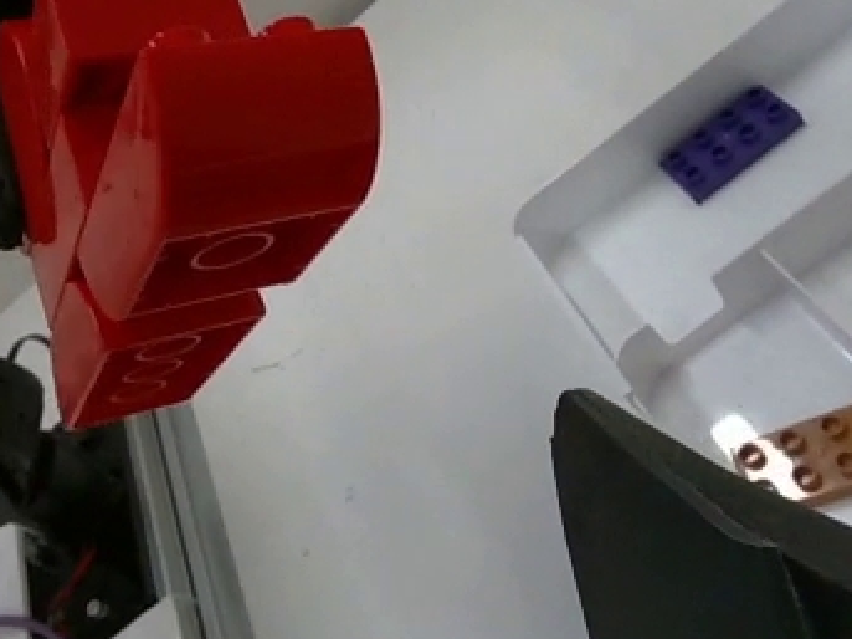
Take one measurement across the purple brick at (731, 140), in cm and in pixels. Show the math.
Actual span ≈ 6.3 cm
Opposite edges: (677, 183), (781, 102)
Apparent span = √((781 − 677)² + (183 − 102)²) = 132 px
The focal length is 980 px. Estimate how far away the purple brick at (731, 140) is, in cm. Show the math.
Distance from the camera = focal length × actual span / apparent span = 980 × 6.3 / 132 = 46.8 cm
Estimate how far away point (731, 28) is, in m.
0.538
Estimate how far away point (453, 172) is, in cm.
62.2
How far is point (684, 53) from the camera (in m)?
0.550
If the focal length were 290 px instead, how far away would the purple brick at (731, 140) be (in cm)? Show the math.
Distance from the camera = focal length × actual span / apparent span = 290 × 6.3 / 132 = 13.8 cm
